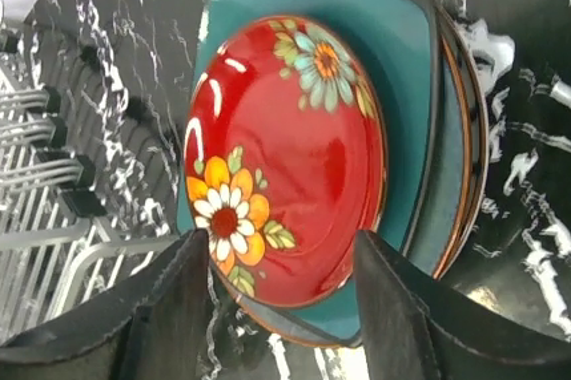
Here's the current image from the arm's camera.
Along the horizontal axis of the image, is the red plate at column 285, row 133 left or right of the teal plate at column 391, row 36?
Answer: left
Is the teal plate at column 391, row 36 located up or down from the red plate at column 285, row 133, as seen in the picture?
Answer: up
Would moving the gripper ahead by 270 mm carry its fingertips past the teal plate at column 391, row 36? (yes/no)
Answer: yes
